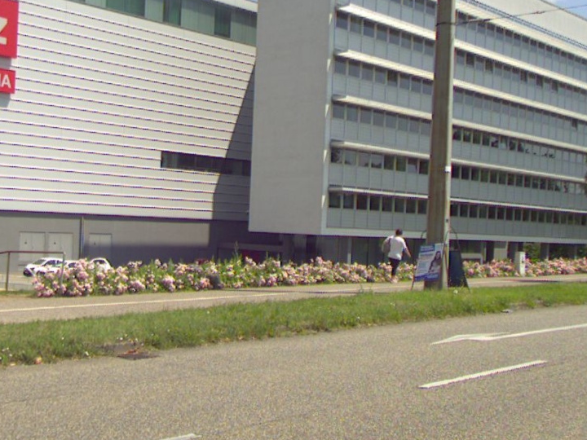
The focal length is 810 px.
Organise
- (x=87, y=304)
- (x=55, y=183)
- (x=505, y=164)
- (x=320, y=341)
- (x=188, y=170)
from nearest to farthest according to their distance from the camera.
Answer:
(x=320, y=341), (x=87, y=304), (x=55, y=183), (x=188, y=170), (x=505, y=164)

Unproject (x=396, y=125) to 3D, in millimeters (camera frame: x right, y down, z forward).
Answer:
(8225, -7641, 70998)

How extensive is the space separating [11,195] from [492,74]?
1885 inches

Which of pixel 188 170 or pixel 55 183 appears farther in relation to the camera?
pixel 188 170

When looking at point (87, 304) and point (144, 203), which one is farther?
point (144, 203)

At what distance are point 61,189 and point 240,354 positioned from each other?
57.9 meters

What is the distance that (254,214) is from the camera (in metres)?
68.4

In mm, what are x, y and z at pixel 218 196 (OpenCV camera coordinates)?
(-7411, -2170, 78934)

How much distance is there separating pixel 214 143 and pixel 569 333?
6662 cm

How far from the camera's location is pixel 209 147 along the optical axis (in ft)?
255

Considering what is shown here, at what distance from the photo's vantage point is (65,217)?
6537 cm

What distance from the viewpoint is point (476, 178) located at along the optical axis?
81.5 m

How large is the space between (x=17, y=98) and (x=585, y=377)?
58.6 m

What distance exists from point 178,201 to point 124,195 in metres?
6.51

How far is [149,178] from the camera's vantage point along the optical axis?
72114mm

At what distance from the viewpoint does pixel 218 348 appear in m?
10.3

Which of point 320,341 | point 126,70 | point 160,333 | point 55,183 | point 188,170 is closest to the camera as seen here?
point 160,333

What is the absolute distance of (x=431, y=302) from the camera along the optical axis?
15933 mm

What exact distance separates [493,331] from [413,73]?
61577 mm

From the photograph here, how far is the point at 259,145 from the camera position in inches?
2687

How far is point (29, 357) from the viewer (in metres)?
8.69

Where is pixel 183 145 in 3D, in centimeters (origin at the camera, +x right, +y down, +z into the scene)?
(-1023, -672, 7527)

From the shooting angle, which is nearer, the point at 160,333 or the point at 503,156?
the point at 160,333
